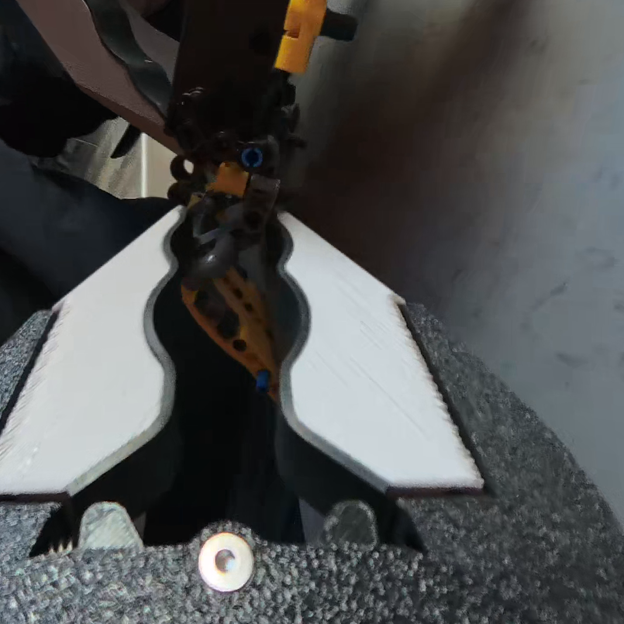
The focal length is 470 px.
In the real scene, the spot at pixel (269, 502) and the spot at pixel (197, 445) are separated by 2.3 in, point to point.
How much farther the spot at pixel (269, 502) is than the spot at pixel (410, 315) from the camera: 8.6 in.
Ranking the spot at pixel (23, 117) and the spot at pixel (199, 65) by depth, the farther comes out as the spot at pixel (23, 117).
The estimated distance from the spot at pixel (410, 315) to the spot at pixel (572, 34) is 3.1 in.
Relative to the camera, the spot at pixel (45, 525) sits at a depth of 2.2 in.
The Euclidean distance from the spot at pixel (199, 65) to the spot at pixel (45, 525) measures 4.0 in.
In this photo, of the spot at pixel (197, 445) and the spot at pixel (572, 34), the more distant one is the spot at pixel (197, 445).
